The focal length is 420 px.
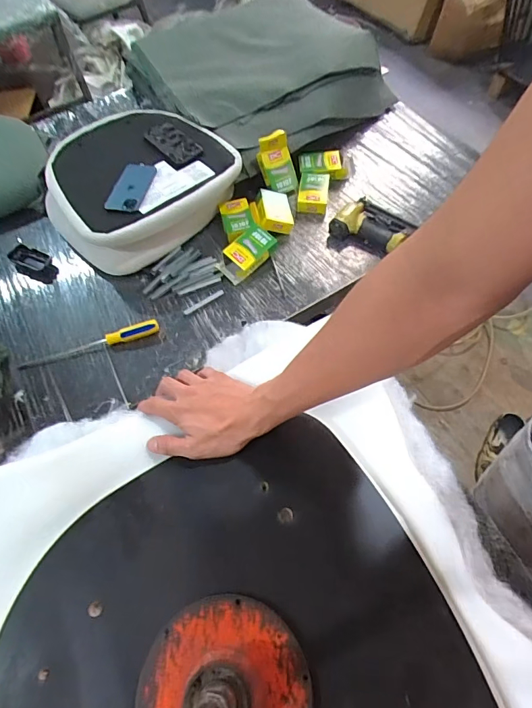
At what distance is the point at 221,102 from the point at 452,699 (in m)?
1.33

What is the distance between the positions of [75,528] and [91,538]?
2.0 cm

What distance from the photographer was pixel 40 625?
0.40m

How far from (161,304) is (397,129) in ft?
3.04

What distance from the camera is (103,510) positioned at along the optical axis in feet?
1.47

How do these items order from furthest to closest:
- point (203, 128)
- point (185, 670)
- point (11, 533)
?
point (203, 128), point (11, 533), point (185, 670)

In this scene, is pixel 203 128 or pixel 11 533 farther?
pixel 203 128

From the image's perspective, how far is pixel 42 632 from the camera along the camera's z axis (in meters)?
0.40

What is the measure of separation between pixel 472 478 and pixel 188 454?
111.8cm

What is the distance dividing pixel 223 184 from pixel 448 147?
670 mm

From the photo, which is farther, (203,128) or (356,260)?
(203,128)

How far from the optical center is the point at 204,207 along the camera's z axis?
1.07 m

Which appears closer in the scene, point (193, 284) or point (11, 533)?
point (11, 533)

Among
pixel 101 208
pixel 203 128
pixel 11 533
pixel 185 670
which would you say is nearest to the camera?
pixel 185 670

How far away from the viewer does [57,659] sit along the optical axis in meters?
0.39

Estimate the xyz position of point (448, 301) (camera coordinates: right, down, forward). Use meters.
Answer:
(0.119, -0.034, 0.276)

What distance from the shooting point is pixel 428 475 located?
0.43 metres

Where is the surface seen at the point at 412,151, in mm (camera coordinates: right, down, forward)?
(434, -602, 1261)

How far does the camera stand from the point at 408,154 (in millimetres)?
1242

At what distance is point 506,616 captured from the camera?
35.7 cm

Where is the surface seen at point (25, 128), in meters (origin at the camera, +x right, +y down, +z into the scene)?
(-0.715, -0.671, 1.262)

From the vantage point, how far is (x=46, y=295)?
1.02 metres

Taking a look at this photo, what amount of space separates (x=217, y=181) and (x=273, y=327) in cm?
65.8
